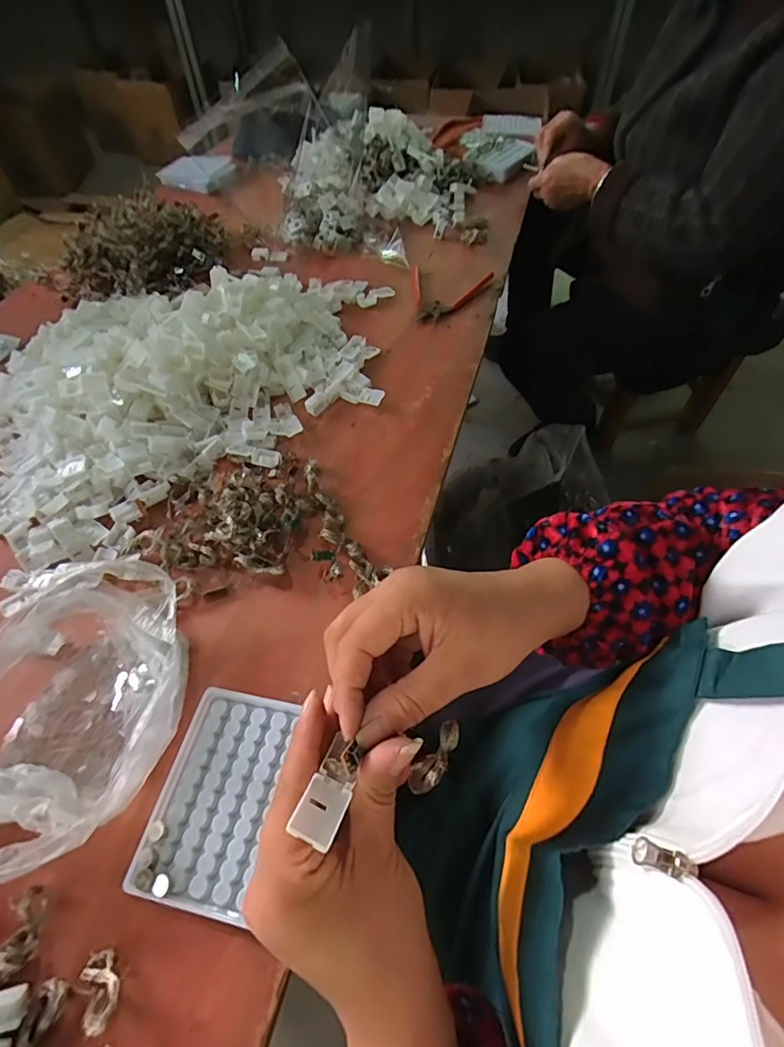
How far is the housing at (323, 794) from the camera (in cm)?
21.8
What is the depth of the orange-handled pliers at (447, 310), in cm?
70.3
